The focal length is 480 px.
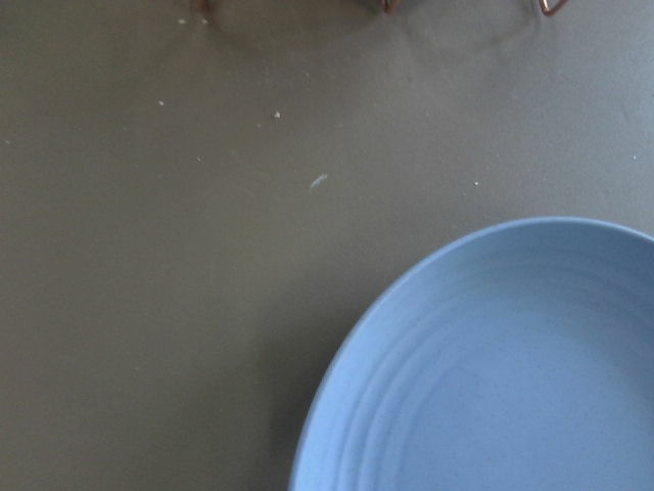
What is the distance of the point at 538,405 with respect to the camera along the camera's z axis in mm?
204

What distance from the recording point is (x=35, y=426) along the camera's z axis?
168 mm

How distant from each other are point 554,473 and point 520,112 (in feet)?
0.544

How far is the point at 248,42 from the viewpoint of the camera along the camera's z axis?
0.704 ft

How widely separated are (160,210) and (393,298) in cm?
9.9

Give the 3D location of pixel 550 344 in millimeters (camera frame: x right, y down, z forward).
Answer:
(99, 43, 211)

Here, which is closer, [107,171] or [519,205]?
[107,171]

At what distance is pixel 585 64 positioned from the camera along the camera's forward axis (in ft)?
0.818

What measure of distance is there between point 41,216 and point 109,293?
4.0 cm

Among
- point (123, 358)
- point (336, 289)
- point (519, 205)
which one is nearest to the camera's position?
point (123, 358)

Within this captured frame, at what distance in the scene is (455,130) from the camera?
0.741 ft

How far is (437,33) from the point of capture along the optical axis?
0.773 feet

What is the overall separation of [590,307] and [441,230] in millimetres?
76

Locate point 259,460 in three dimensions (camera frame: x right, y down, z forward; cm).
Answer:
(-2.6, 8.0, 18.0)

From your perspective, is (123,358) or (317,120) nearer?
(123,358)

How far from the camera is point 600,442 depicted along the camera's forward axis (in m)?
0.205

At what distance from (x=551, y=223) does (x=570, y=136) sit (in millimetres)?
75

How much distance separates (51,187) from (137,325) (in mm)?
64

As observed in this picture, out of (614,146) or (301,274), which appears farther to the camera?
(614,146)

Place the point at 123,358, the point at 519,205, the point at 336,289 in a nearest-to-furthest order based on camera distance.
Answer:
the point at 123,358
the point at 336,289
the point at 519,205

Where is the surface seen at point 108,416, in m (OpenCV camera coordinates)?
(-0.080, 0.061, 0.173)

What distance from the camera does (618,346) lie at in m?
0.218

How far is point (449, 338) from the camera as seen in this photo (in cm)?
19.8
